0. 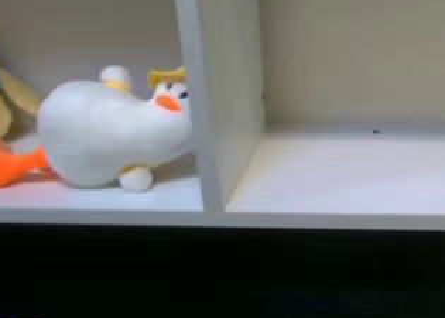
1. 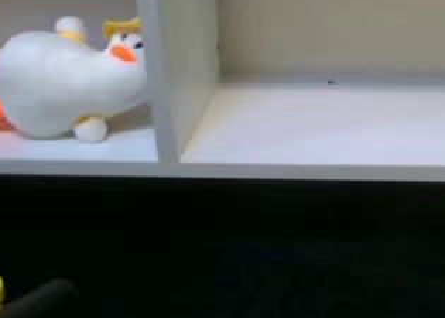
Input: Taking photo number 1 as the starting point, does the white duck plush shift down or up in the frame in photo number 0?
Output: down
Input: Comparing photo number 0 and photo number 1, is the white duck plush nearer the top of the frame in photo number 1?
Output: yes
